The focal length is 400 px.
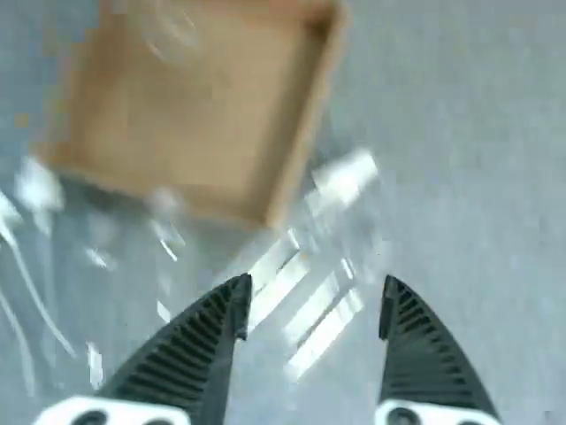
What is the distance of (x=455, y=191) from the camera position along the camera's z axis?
11.05 inches

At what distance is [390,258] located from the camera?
280 mm

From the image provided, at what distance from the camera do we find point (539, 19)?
283 mm

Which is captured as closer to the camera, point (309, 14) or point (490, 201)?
point (309, 14)

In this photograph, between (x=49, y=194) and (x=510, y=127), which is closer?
(x=49, y=194)

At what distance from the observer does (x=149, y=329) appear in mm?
276

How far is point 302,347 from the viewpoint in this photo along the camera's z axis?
0.280 meters

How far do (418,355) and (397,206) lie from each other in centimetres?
19.6

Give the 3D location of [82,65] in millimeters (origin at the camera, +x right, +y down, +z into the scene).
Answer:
(-126, -88, 239)

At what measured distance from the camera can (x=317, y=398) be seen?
0.281m

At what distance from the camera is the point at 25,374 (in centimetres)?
27.3

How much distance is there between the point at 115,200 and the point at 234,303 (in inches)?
7.71

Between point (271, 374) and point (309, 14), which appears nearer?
point (309, 14)

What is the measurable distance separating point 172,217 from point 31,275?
0.104m

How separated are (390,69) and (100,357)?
28.3cm

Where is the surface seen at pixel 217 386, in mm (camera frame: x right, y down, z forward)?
(-18, 41, 94)

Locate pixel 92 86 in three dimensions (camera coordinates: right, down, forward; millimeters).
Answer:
(-128, -81, 256)

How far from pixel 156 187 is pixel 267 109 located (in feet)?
0.304

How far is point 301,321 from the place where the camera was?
0.916 feet

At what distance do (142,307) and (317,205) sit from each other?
0.457 ft

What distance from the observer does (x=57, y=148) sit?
0.241 meters
